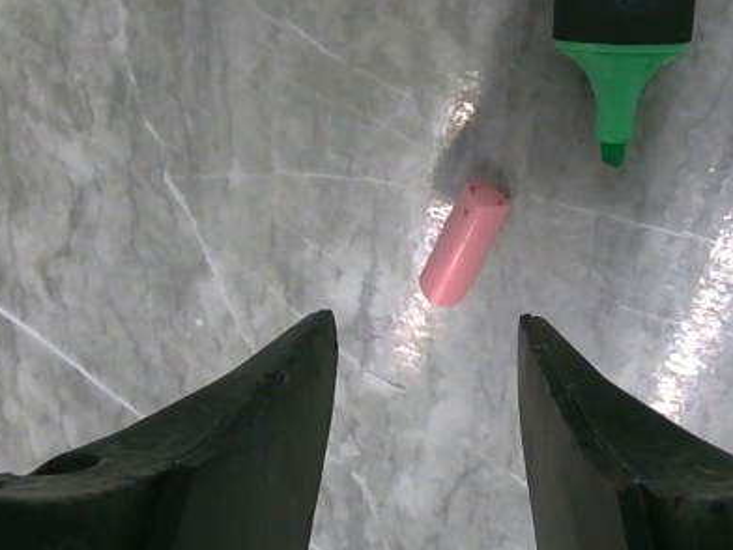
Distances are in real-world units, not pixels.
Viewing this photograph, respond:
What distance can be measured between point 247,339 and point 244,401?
124 millimetres

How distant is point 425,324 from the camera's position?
0.200 metres

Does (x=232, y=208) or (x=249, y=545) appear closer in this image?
(x=249, y=545)

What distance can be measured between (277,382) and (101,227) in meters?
0.135

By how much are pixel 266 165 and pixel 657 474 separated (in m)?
0.145

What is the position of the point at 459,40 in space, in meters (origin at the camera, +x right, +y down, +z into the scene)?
(0.021, -0.053, 0.164)

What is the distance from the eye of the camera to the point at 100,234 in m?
0.226

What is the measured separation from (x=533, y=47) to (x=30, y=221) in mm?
160

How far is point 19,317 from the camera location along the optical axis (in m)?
0.253

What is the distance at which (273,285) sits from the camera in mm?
212

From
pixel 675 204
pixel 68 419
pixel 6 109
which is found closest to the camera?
pixel 675 204

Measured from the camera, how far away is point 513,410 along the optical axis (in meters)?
0.203

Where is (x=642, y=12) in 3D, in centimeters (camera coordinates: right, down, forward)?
(5.3, -5.0, 13.4)

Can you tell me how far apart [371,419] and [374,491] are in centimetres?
2.8

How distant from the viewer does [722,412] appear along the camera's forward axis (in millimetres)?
181

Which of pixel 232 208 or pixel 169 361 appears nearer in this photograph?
pixel 232 208

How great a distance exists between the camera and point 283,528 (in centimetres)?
11.2

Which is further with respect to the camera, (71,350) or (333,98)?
(71,350)

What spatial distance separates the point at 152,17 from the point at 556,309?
12.6cm

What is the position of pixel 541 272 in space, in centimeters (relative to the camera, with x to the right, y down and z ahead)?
(4.4, -0.1, 18.2)

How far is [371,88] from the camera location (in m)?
0.176

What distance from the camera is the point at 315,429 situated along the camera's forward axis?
134 millimetres

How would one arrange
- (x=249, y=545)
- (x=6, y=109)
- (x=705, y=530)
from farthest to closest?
1. (x=6, y=109)
2. (x=249, y=545)
3. (x=705, y=530)
